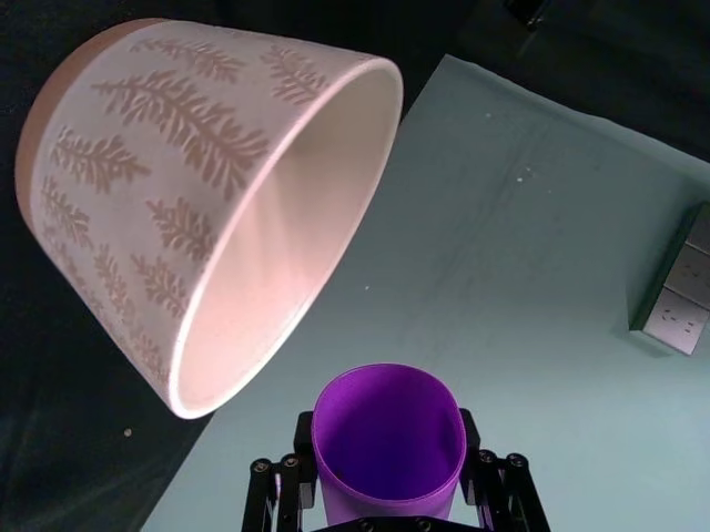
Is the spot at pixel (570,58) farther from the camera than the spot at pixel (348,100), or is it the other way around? The spot at pixel (570,58)
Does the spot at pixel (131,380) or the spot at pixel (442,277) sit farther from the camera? The spot at pixel (442,277)
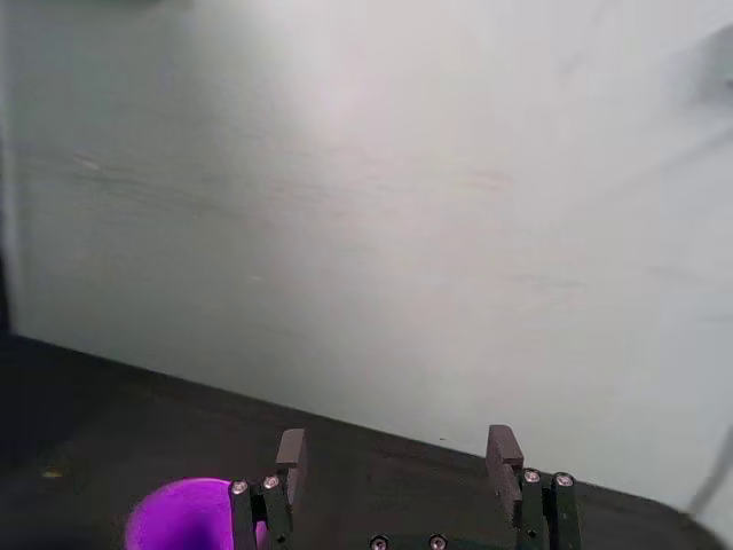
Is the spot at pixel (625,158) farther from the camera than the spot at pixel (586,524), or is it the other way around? The spot at pixel (625,158)
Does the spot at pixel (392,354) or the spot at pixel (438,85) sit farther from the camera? The spot at pixel (392,354)
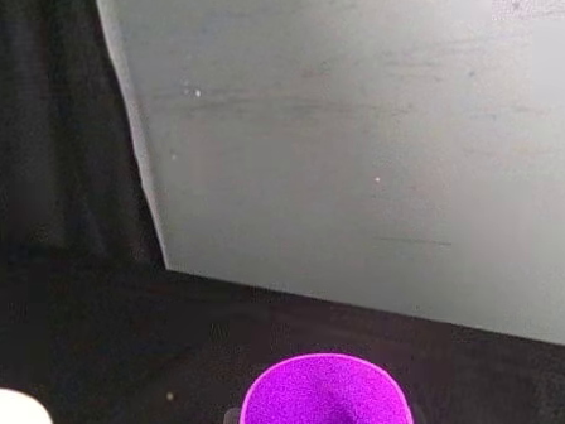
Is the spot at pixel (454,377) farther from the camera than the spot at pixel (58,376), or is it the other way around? The spot at pixel (58,376)
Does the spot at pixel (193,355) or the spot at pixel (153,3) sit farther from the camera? The spot at pixel (153,3)
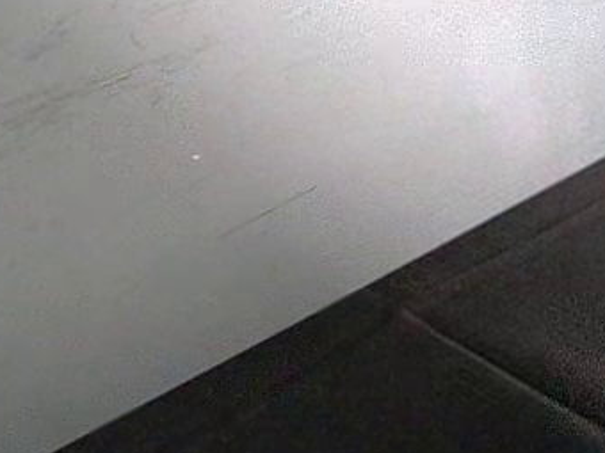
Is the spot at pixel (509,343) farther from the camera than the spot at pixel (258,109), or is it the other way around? The spot at pixel (258,109)
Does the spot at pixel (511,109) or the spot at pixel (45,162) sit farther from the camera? The spot at pixel (511,109)
